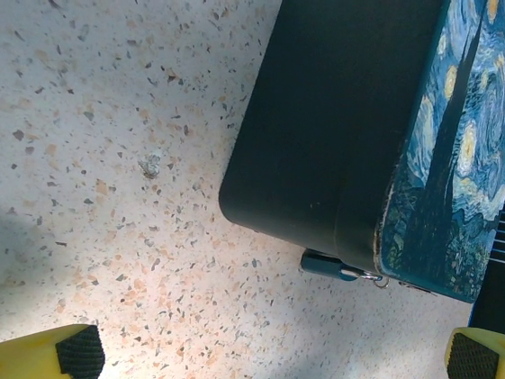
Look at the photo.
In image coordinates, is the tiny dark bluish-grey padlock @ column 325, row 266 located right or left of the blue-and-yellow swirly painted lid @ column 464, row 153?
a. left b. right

a

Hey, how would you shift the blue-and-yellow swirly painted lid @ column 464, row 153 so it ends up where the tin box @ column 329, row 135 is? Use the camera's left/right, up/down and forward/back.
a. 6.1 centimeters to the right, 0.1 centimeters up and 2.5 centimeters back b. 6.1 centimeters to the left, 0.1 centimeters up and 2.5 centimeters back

b

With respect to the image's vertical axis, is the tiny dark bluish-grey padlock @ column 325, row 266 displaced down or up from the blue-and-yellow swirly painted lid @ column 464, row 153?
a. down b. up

a

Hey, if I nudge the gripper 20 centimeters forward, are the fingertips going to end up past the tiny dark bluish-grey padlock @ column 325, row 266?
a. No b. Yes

b

